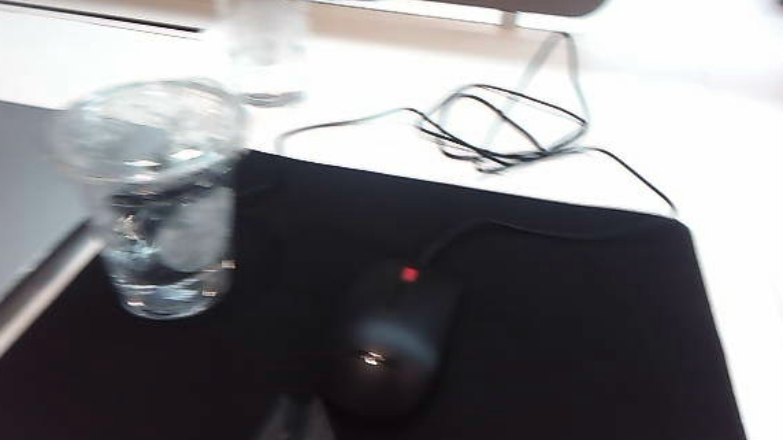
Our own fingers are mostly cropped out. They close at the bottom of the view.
L/R of the coffee cup located at (160, 199) w.r.t. gripper - Left.
the coffee cup located at (160, 199) depth from viewpoint - 28 centimeters.
